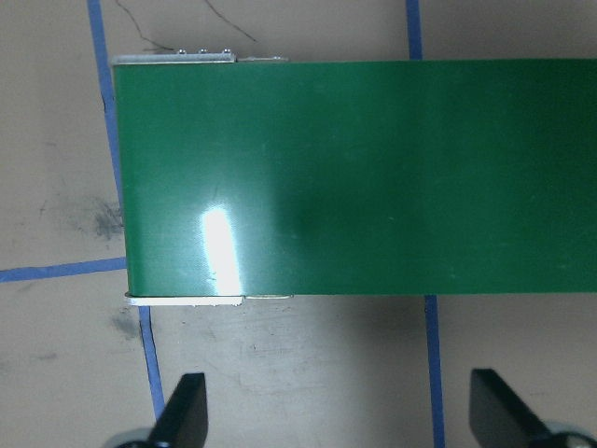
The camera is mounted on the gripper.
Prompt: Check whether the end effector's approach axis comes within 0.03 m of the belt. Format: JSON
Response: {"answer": false}

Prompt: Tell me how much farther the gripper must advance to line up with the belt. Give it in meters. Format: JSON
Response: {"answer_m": 0.127}

